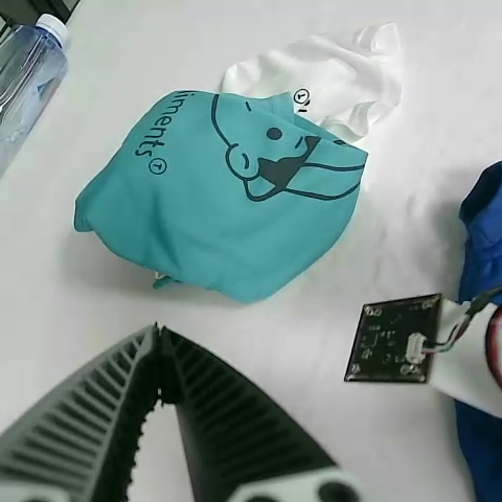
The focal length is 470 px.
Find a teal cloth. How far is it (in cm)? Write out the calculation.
Pixel: (226, 192)
Edges: (135, 125), (313, 262)
Size in pixels = sqrt((313 - 135)**2 + (262 - 125)**2) = 225 px
Physical size ~ 16.1 cm
Distance = focal length * physical size / size in pixels = 470 * 16.1 / 225 = 33.6 cm
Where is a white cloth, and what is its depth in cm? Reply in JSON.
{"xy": [343, 83], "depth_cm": 35.6}
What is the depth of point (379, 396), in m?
0.266
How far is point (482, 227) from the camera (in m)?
0.261
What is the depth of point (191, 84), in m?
0.424
